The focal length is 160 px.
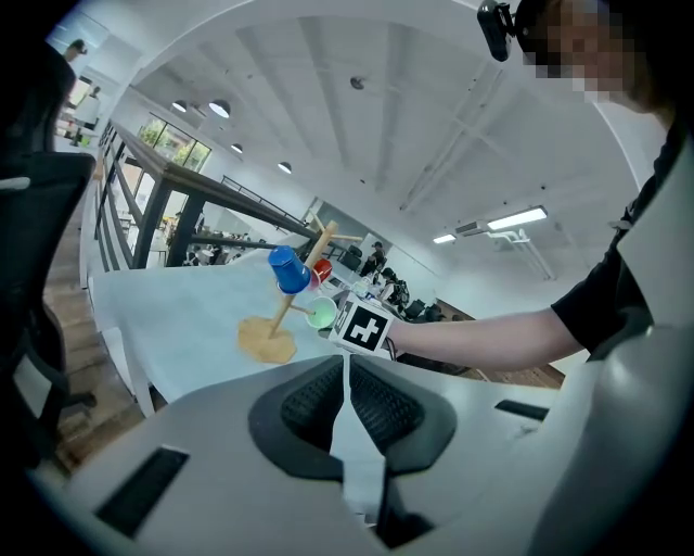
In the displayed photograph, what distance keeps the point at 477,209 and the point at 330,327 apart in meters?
4.438

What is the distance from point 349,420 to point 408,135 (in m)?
3.983

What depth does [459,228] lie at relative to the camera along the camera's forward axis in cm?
331.7

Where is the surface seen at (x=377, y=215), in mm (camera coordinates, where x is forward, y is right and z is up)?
(5680, 1194, 2151)

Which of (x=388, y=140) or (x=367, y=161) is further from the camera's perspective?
(x=367, y=161)

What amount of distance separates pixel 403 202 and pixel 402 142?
2.509m

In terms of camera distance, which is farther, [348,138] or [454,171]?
[348,138]

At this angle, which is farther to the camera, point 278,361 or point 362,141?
point 362,141

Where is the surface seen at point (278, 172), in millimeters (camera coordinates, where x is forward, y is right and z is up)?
(5560, -2609, 4030)

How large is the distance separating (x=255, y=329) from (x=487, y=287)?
5.258 meters

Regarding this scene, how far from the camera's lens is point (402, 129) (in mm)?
2457

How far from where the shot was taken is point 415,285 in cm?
585.4

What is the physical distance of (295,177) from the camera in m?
5.635

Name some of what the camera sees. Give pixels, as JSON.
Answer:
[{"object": "white ceiling", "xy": [325, 99]}]

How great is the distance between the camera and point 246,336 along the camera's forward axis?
0.350 metres

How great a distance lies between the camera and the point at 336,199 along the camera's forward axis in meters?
5.690

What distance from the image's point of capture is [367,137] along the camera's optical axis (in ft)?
10.674

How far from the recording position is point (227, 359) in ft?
0.876
